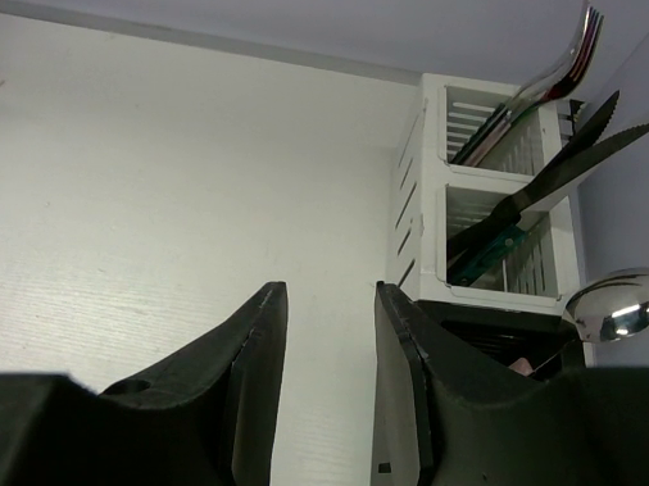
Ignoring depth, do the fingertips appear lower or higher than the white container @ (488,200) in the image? The fingertips are lower in the image.
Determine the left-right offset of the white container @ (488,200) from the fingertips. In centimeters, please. For the white container: 11.2 cm right.
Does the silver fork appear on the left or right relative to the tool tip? right
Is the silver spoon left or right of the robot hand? Looks like right.
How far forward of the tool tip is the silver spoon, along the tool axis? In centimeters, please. That'd be 7.2 cm.
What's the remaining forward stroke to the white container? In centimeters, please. 16.7 cm along the approach axis.
